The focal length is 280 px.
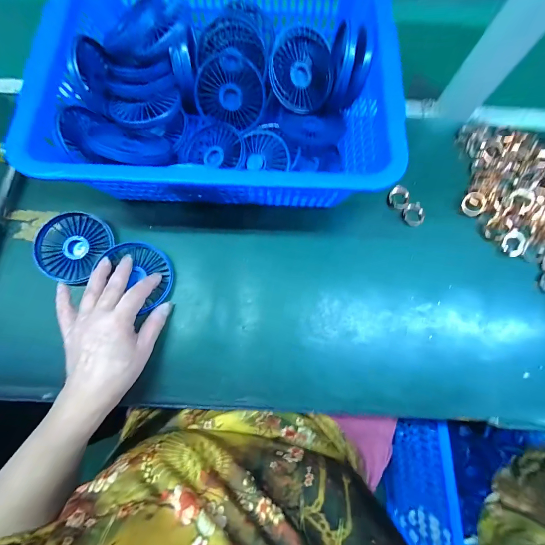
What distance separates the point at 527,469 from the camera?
23.1cm

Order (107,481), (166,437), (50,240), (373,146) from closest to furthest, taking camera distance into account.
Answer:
(107,481), (166,437), (373,146), (50,240)

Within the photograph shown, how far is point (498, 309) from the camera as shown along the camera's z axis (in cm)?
35.0

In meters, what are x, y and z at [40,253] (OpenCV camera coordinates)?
(-0.281, -0.023, 0.342)

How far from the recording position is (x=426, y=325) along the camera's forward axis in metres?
0.345

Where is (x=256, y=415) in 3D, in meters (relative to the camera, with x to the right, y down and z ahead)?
(-0.021, 0.181, 0.359)

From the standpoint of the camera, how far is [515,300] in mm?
354

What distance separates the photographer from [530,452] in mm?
237

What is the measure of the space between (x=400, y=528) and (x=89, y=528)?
3.181ft

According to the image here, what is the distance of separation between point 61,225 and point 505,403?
1.876 feet

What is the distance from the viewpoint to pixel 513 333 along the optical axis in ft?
1.131

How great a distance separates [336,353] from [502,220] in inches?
10.82

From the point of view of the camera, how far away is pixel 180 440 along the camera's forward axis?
26.1 cm

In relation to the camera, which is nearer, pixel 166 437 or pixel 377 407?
pixel 166 437

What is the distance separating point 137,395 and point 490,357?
16.28 inches

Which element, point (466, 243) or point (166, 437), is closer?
point (166, 437)

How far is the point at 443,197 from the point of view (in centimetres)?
38.2

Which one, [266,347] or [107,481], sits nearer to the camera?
[107,481]

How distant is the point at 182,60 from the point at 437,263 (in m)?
0.400

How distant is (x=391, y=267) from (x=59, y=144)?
1.320ft

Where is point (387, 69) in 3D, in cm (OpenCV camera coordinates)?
(12.2, -21.4, 29.9)

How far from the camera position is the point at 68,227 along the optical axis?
1.169 feet

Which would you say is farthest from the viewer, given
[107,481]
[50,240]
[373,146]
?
[50,240]
